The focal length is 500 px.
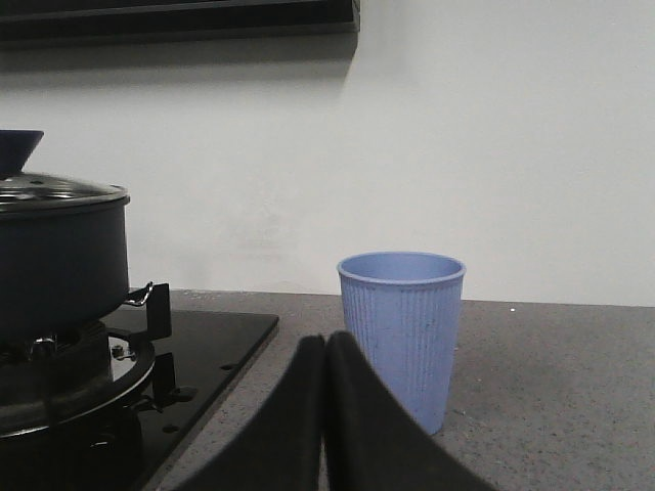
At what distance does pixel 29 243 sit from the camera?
1.015 ft

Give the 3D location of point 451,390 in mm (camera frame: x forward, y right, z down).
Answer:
(383, 96, 118)

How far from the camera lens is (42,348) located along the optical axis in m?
0.33

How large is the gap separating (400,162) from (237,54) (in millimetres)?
225

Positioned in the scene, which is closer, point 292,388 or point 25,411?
point 292,388

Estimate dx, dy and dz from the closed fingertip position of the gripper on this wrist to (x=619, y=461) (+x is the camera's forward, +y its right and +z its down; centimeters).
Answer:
(17.8, 16.9, 10.1)

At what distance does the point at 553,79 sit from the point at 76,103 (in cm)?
55.1

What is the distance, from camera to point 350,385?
8.7 cm

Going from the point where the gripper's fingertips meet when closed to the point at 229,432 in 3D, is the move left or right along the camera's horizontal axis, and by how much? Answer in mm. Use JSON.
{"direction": "left", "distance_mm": 65}

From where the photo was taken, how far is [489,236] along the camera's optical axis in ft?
1.92

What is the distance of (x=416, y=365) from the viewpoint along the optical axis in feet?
0.96

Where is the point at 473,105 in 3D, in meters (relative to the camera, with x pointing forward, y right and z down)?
(0.564, 0.166, -0.142)

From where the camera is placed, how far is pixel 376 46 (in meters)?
0.56

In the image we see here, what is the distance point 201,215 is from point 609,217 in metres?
0.47

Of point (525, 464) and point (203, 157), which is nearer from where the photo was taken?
point (525, 464)

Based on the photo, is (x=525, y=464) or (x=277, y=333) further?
(x=277, y=333)

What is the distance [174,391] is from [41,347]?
9.4 centimetres

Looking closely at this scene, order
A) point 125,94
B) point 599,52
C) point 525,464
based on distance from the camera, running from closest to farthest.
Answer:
point 525,464
point 599,52
point 125,94

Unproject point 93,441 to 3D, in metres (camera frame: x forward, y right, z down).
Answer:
(0.310, -0.141, 0.127)

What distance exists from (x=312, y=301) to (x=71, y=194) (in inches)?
12.56

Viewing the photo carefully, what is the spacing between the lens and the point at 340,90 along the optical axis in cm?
57.8

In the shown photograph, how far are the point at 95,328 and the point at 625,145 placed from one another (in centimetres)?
55.6

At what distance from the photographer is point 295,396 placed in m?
0.08

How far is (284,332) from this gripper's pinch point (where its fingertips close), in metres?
0.39

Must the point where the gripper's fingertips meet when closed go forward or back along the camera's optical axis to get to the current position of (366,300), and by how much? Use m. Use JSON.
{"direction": "forward", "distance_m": 0.177}

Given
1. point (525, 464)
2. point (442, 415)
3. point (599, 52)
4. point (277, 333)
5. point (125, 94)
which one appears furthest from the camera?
point (125, 94)

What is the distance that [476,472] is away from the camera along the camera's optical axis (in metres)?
0.29
